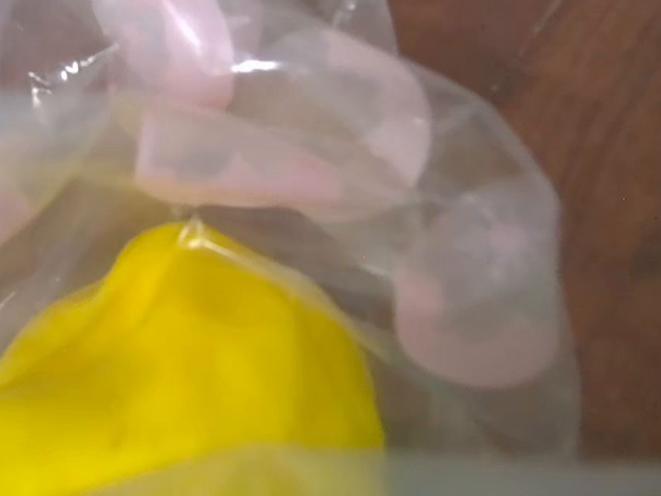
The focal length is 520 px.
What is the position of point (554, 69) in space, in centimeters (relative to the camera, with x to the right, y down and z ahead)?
(4.3, -3.5, 12.2)

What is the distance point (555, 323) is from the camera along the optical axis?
11.5 centimetres

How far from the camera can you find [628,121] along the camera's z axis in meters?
0.122

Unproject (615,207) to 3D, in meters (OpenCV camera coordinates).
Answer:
(0.050, -0.008, 0.119)

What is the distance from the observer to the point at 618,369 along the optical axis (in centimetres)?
11.6

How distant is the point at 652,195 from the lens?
121 millimetres

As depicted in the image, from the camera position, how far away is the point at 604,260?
0.386 ft

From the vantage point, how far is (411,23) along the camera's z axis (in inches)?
4.68

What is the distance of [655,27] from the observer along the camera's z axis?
0.414 ft

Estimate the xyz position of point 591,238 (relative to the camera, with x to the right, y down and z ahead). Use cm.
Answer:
(4.6, -0.3, 11.8)

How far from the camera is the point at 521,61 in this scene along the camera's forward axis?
0.121m

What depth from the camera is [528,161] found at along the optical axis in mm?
118
